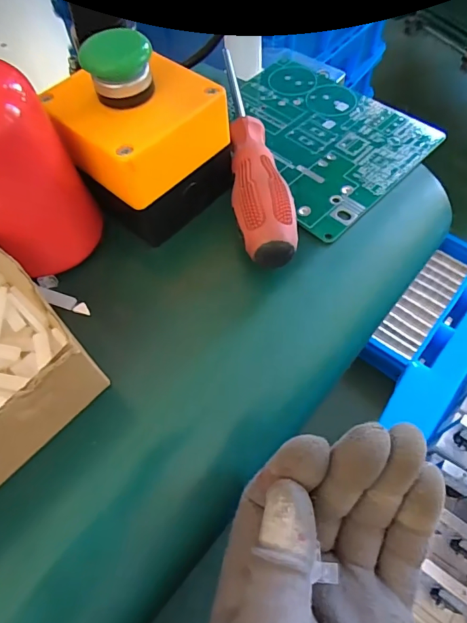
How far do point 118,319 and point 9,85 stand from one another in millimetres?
117

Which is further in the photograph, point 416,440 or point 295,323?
point 295,323

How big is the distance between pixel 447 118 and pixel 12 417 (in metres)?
1.95

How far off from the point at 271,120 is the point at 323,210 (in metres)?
0.09

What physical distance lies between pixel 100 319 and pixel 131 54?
0.427ft

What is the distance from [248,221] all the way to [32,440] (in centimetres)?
14.2

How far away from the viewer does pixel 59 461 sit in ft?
0.66

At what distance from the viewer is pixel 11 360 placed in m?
0.21

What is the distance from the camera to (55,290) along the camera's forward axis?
238mm

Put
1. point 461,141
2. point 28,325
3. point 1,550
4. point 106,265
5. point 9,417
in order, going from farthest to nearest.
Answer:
point 461,141 > point 106,265 > point 28,325 > point 1,550 > point 9,417

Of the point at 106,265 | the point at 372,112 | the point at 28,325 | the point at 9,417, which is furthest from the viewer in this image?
the point at 372,112

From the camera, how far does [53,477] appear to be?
200 mm

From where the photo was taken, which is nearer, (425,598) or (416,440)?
(416,440)

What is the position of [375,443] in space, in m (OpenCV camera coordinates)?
(0.056, 0.052, 0.170)

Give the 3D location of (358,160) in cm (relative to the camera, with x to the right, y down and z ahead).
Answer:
(8.0, -9.6, 27.6)

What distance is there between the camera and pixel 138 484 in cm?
21.5

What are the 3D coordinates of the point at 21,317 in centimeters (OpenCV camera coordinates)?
(-10.9, 0.3, 22.3)

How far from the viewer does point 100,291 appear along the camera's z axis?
0.789 ft

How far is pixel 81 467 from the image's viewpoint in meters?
0.20

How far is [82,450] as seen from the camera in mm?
207

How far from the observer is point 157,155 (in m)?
0.21

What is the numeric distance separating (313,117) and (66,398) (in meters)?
0.24
